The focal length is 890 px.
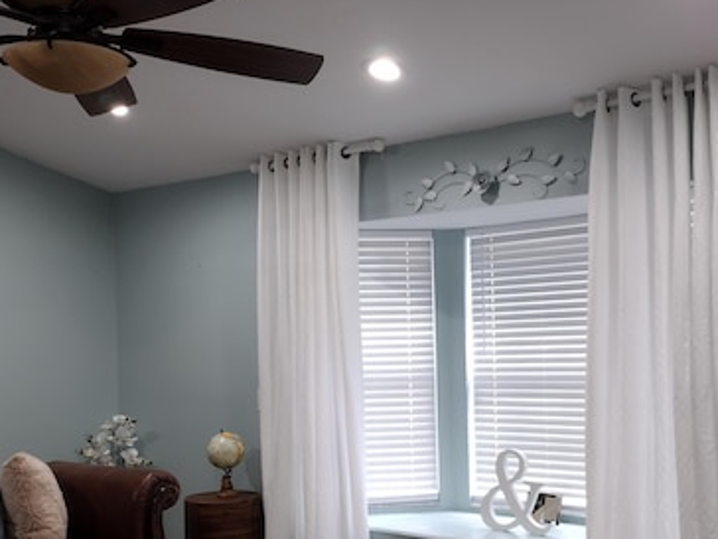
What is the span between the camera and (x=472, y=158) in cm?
431

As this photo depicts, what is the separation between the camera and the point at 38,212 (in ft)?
18.1

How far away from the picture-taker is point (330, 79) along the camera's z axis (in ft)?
13.2

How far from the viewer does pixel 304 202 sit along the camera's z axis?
187 inches

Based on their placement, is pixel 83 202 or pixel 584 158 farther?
pixel 83 202

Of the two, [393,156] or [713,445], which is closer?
[713,445]

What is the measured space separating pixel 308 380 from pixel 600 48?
2.17m

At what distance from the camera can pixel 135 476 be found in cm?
417

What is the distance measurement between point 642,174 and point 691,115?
0.97 ft

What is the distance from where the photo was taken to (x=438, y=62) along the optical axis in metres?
3.72

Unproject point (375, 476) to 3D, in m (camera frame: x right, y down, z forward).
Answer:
(0.09, 1.14, 4.83)

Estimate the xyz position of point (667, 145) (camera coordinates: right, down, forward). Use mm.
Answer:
(1239, -497, 3564)

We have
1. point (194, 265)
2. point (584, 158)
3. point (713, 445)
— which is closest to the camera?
point (713, 445)

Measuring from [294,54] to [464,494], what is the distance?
311 centimetres

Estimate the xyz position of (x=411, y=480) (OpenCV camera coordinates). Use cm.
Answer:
(29, 116, 483)

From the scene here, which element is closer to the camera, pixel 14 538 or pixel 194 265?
pixel 14 538

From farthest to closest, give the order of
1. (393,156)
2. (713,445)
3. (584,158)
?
(393,156) > (584,158) > (713,445)

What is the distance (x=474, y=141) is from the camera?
4321 millimetres

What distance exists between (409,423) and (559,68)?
2120mm

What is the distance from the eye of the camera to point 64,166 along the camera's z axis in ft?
18.2

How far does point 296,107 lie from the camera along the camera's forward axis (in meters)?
4.35

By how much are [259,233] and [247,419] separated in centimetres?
106

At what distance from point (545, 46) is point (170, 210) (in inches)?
113
